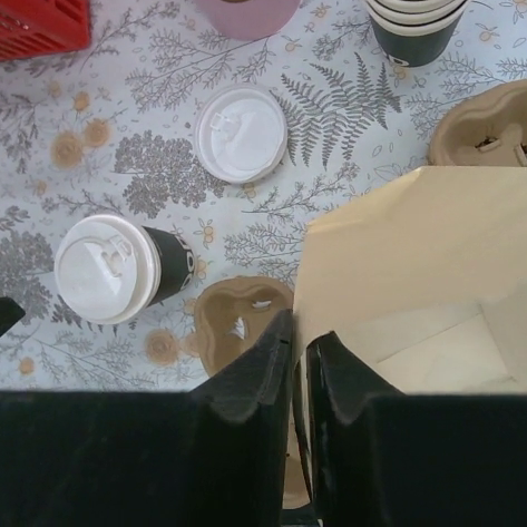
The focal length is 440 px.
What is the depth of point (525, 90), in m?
0.319
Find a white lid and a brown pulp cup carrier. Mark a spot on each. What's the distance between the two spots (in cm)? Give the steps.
White lid: pixel (242, 130), depth ≈ 42.0 cm
Brown pulp cup carrier: pixel (521, 123), depth ≈ 34.7 cm
Difference in the image plane ≈ 23.4 cm
Depth difference = 42.0 − 34.7 = 7.3 cm
Total distance = √(difference in the image plane² + depth difference²) = √(23.4² + 7.3²) = 24.5 cm
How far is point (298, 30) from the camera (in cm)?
41.6
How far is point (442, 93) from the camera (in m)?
0.393
